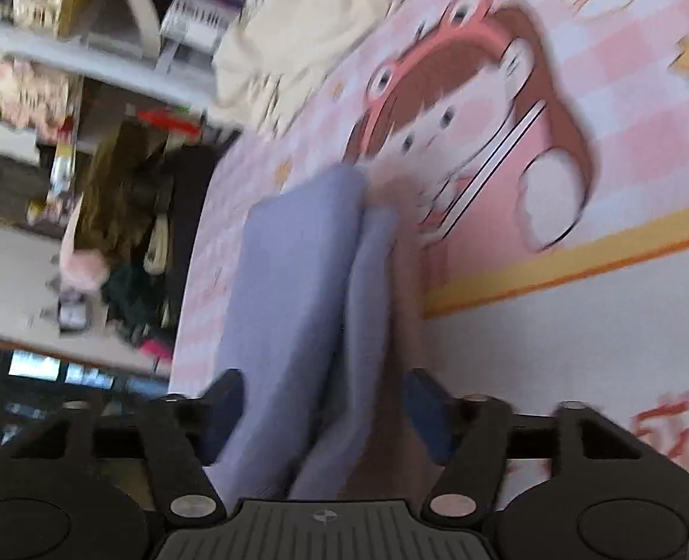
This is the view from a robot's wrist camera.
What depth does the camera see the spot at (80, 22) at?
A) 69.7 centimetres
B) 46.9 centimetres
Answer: B
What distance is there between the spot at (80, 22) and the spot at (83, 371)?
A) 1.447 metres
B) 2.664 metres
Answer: B
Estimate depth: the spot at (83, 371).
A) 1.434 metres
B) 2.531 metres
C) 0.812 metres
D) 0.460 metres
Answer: B
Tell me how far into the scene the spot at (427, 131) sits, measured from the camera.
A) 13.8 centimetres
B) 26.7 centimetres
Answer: B
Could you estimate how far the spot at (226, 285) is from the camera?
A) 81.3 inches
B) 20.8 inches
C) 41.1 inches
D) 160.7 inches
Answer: B
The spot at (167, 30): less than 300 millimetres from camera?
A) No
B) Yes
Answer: A
